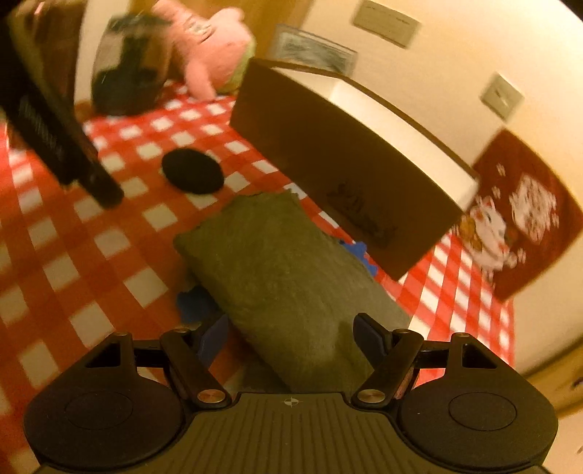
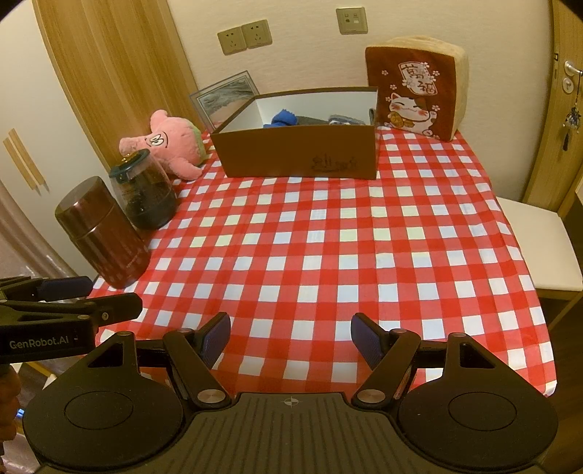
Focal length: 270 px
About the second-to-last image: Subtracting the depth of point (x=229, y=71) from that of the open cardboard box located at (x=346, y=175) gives -12 cm.
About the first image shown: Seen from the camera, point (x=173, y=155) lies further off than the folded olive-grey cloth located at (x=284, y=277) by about 11 cm.
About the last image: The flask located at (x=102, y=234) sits 37 cm from the camera.
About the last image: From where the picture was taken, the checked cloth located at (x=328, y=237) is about 43 cm away.
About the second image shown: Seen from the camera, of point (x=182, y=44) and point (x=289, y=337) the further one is point (x=182, y=44).
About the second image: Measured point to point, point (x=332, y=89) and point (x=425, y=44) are 27 cm apart.
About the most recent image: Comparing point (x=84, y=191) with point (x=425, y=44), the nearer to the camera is point (x=84, y=191).
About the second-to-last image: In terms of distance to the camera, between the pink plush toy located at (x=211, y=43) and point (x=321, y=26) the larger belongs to point (x=321, y=26).
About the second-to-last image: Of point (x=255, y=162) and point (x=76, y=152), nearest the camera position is point (x=76, y=152).
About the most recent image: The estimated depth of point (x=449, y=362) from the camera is 7 cm.
